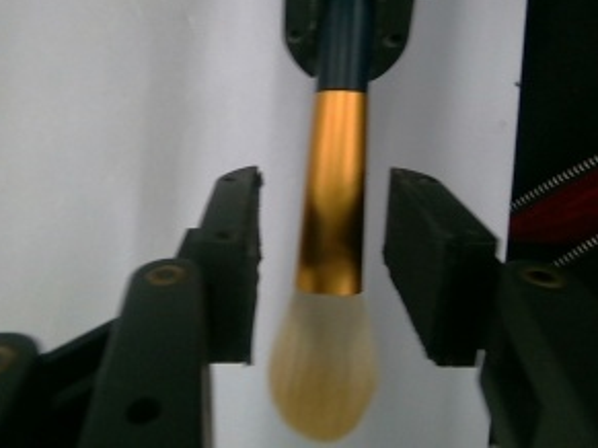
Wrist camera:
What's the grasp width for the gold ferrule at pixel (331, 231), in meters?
About 0.013 m
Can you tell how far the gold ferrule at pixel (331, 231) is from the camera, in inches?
About 3.9 in
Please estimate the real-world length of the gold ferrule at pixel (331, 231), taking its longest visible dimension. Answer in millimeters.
About 45 mm
